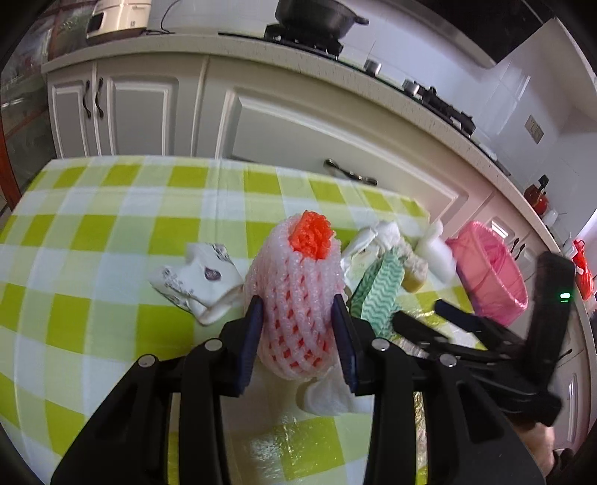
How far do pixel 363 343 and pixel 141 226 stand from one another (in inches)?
10.19

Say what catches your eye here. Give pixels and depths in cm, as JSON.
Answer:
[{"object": "crushed paper cup", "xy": [194, 280], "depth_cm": 16.7}, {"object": "orange core", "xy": [299, 299], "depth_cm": 10.9}, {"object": "white tissue wad", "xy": [328, 397], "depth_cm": 14.9}]

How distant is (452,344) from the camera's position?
0.113 metres

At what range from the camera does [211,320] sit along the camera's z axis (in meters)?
0.186

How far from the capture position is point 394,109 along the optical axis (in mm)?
340

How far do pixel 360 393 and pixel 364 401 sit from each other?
107 mm

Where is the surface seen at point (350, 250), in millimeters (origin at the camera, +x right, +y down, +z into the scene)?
(57, 5, 241)

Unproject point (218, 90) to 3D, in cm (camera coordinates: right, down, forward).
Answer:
(-16.3, -32.0, 37.6)

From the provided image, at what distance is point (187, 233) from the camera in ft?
0.789

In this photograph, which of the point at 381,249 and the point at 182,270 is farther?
the point at 381,249

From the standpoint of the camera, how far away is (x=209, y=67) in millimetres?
336

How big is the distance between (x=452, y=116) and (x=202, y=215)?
0.710 metres

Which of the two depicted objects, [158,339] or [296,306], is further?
[158,339]

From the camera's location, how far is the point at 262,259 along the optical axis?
0.125 metres

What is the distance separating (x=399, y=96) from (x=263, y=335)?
1.391 feet

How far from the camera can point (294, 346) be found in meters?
0.107

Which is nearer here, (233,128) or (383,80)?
(383,80)

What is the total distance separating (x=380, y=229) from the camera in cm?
28.1
